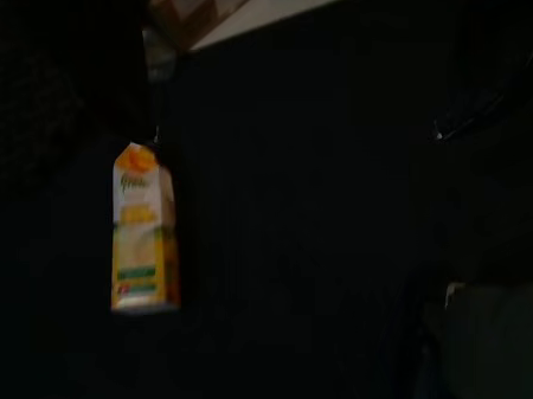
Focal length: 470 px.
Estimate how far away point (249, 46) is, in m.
0.740
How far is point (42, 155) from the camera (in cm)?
68.1
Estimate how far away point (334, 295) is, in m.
0.583
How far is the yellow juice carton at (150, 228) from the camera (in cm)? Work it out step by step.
Real size ≈ 7.1 cm
Edge pixels: (114, 228), (173, 228)
Size in the image = 173 - 114 = 59 px
Depth = focal length * real size / size in the image = 470 * 7.1 / 59 = 56.6 cm
